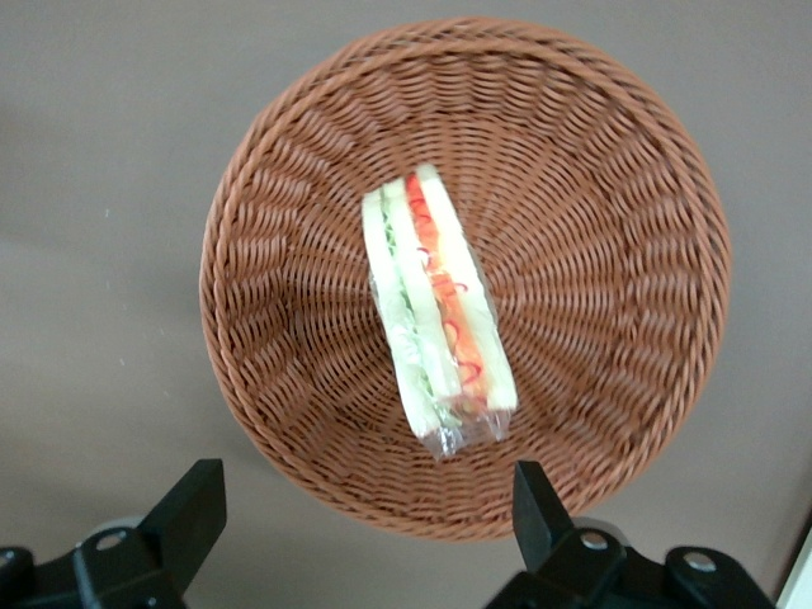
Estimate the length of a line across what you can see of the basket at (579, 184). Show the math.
Real size ~ 28.9 cm
Opposite edges: (201, 279), (728, 279)
Size in pixels = 728 - 201 = 527 px
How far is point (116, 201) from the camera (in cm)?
31.5
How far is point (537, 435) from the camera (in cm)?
32.9
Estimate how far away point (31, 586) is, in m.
0.098
